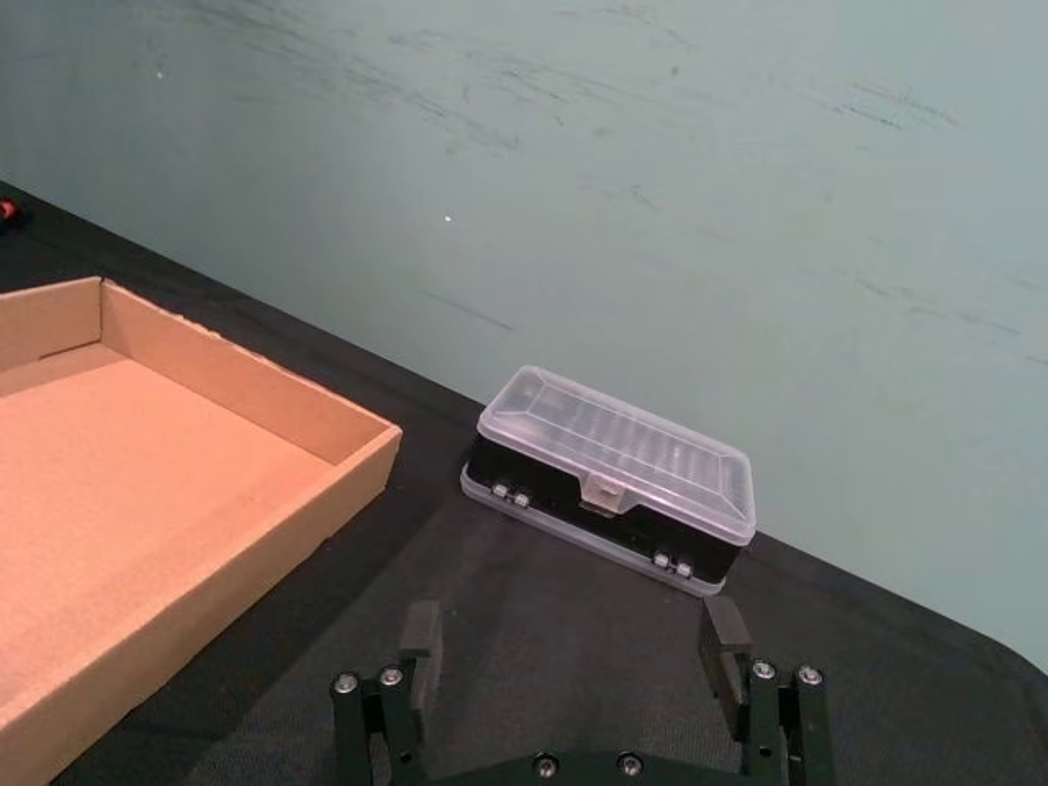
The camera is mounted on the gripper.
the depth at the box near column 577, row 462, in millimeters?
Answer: roughly 334 millimetres
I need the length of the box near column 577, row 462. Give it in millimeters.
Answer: roughly 150 millimetres
